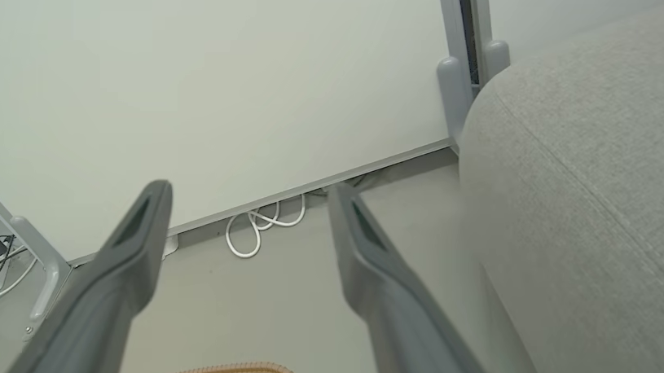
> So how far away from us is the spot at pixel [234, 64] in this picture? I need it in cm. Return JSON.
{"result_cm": 67.5}
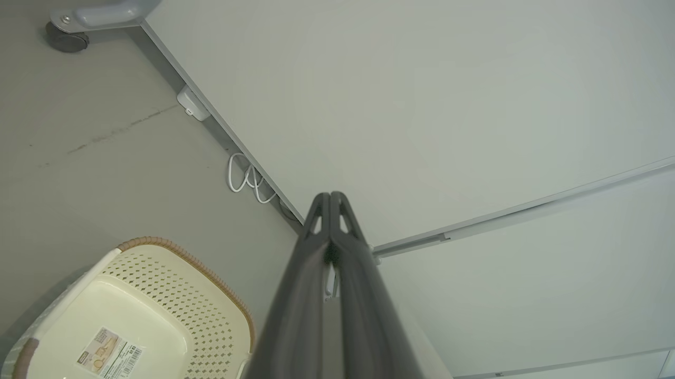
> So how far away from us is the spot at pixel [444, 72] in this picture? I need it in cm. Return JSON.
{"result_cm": 60.7}
